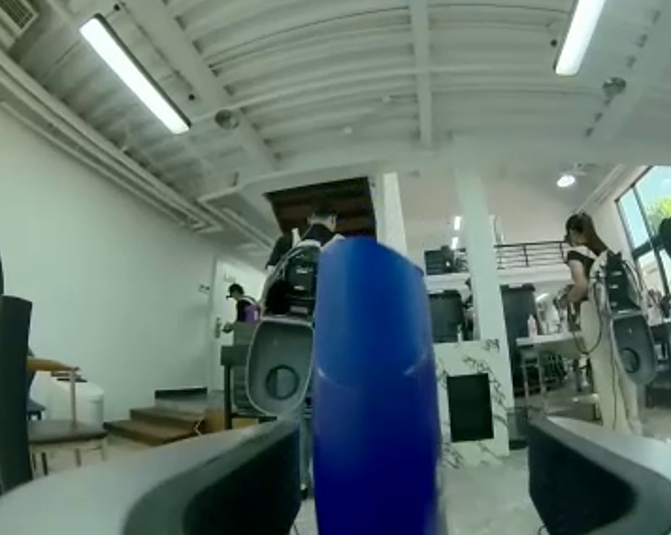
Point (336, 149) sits 3.04 m from the camera.
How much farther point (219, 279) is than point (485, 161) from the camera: 2.18 m.
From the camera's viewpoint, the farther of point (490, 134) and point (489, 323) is point (490, 134).
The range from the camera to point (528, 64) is 1.73 m.
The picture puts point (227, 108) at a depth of 2.25 m.
